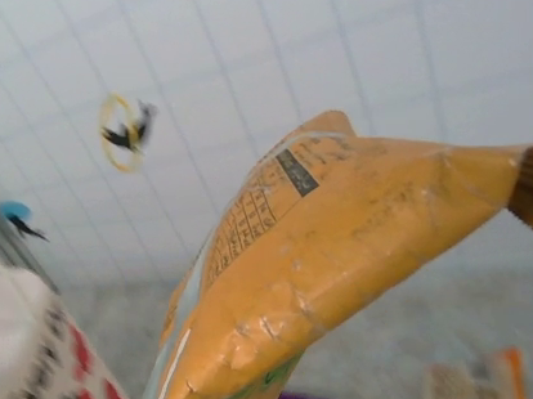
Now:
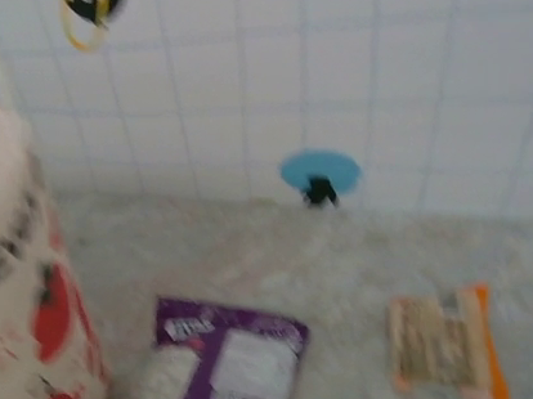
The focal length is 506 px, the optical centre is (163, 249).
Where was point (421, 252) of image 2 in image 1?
[460, 315]
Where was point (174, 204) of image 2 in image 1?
hidden
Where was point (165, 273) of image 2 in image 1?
hidden
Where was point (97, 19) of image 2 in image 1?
[131, 146]
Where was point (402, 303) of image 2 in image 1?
[434, 374]
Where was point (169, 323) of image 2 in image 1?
out of view
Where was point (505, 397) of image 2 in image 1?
out of view
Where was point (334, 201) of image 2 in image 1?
hidden
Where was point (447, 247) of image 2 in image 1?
[486, 307]
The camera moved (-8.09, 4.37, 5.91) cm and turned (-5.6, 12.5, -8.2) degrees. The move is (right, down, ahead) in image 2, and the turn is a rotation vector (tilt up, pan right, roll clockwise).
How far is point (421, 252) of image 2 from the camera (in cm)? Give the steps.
Same point in image 1: (460, 315)
Lens distortion: small
Without the rotation = (460, 315) rotated by (5.6, -12.5, 8.2) degrees = (317, 291)
Parallax in x = 317 − 421 = -104 px
Pixels from centre = 317 − 163 = 154 px
Depth = (focal length × move right − pixels from centre × move ahead) / parallax = (506 × (-8.09) − 154 × 5.91) / (-104) = (-4093.54 − 910.14) / (-104) = -5003.68 / (-104) = 48.1 cm
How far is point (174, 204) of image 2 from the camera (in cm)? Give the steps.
Same point in image 1: hidden, so can't triangulate
Depth ≈ 63.4 cm
